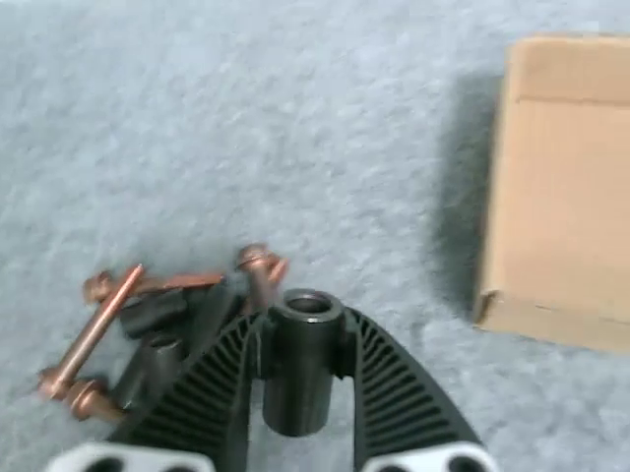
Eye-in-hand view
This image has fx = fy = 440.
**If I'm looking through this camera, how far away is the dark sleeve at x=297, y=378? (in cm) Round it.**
12 centimeters.

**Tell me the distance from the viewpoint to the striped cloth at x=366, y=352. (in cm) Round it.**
I can't find the striped cloth in this picture.

